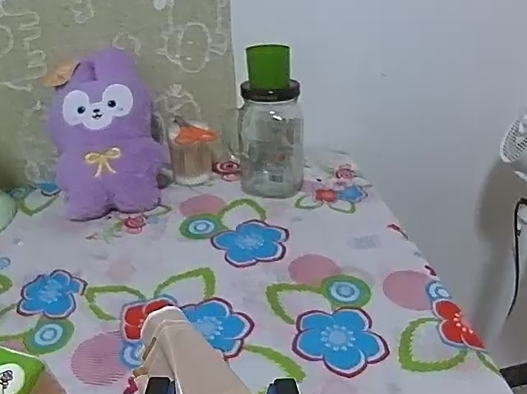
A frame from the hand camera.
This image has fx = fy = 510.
- If you kept only the pixel columns with index above width / 2, would the purple plush toy still be visible?
= no
- Would tapping the purple plush toy from the left move it closer to the middle of the image?
= yes
